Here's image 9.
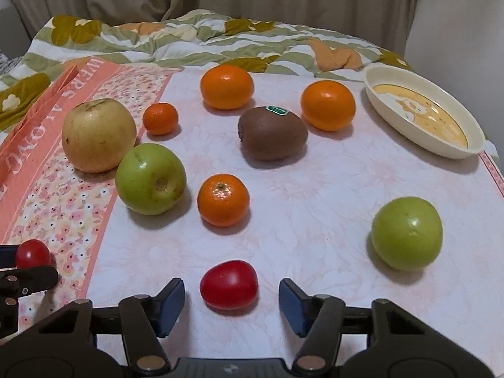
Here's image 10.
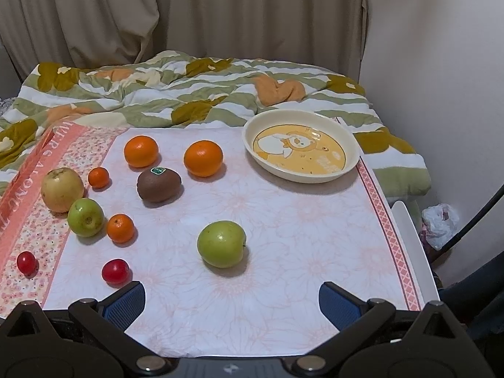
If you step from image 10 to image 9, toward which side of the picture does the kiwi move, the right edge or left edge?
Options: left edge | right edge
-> right edge
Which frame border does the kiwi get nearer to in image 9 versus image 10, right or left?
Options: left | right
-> right
